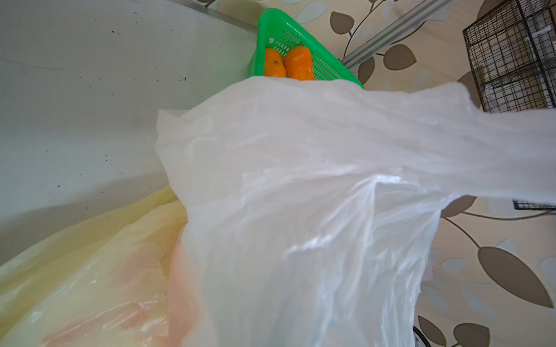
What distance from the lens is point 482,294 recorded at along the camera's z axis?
0.55 metres

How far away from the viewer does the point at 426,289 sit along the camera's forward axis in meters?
0.65

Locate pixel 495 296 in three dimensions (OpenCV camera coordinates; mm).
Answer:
(579, 307, 531)

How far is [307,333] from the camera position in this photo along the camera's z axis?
0.314 feet

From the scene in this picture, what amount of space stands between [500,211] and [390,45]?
53.7 cm

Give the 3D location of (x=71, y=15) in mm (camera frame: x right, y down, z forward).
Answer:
(-259, -186, 247)

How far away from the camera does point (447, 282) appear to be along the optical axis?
60.5cm

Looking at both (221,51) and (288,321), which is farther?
(221,51)

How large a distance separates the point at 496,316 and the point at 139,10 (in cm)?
101.9

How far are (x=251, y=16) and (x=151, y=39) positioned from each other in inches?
9.31

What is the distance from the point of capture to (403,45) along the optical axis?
61.7 cm

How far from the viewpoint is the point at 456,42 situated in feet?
1.74

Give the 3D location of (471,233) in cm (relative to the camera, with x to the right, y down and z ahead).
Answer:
(53.6, 15.7, 55.2)

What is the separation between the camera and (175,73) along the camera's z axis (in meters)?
0.32

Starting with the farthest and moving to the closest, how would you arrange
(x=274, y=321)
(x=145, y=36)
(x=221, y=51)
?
(x=221, y=51) > (x=145, y=36) > (x=274, y=321)

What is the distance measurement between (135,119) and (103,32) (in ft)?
0.38

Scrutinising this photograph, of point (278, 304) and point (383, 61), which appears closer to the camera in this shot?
point (278, 304)

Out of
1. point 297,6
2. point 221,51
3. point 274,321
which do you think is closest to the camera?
point 274,321

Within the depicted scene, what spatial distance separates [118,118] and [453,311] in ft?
3.06

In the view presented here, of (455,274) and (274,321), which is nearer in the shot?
(274,321)

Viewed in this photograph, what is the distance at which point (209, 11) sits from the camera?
0.39 meters

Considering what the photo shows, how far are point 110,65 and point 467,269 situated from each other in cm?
90.8

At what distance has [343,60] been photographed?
2.366 ft
